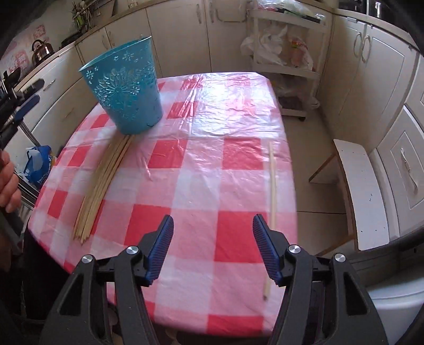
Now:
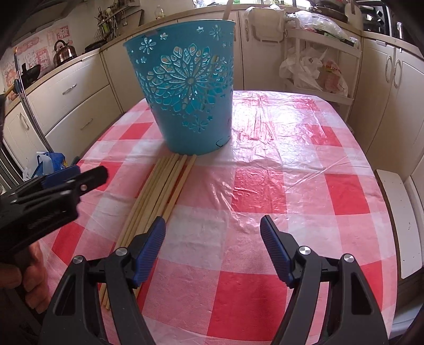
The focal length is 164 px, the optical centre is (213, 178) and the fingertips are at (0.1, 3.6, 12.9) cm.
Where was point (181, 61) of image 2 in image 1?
[110, 80]
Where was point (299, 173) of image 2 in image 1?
[201, 139]
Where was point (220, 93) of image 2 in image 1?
[140, 92]
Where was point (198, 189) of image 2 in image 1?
[131, 157]
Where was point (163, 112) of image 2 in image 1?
[109, 110]
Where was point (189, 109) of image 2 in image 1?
[122, 106]
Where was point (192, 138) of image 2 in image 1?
[129, 124]
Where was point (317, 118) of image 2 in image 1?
[243, 93]
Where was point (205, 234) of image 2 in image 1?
[130, 183]
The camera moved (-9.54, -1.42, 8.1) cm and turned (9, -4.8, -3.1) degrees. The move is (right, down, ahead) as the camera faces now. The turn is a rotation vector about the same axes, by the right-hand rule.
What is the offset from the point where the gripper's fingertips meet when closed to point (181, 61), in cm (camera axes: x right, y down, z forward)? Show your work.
Match in image 1: (110, 80)
Lens distortion: too large to triangulate
Estimated depth ≈ 11.5 cm
Right of the camera ≈ -2.7 cm
Down from the camera ≈ -10.2 cm
From the fingertips = (right, down, depth) - fingertips = (-2.7, -10.2, 11.5) - (0.1, 3.6, 12.9) = (-2.8, -13.8, -1.4) cm
Would the fingertips close on that exact spot? no
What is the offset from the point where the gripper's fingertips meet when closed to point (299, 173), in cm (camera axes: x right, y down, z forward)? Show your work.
Match in image 1: (201, 139)
Lens distortion: too large to triangulate
Estimated depth ≈ 17.1 cm
Right of the camera ≈ 10.1 cm
Down from the camera ≈ -0.5 cm
From the fingertips = (right, down, depth) - fingertips = (10.1, -0.5, 17.1) - (0.1, 3.6, 12.9) = (10.0, -4.1, 4.2) cm
Would the fingertips close on that exact spot? no
